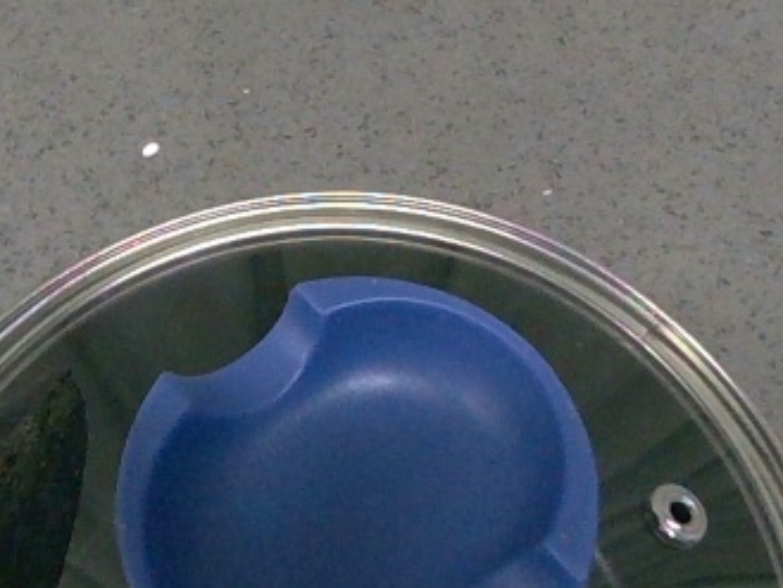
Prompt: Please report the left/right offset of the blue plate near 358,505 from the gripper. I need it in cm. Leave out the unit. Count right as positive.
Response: -1.3

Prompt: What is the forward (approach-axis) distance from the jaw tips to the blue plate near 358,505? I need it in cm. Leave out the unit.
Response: 1.0

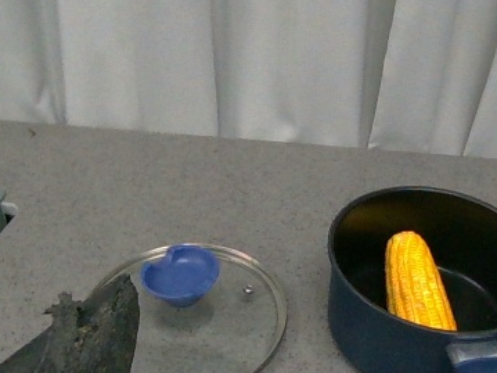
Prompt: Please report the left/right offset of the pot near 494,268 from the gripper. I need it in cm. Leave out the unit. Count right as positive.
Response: 15.0

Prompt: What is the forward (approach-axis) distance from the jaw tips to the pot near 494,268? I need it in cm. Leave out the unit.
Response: 30.7

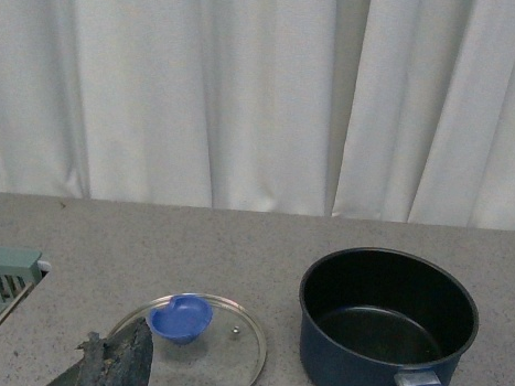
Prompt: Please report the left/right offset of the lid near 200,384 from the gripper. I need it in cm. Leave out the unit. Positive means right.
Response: -9.7

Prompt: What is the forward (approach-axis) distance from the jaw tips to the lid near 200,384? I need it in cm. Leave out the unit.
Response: 22.9

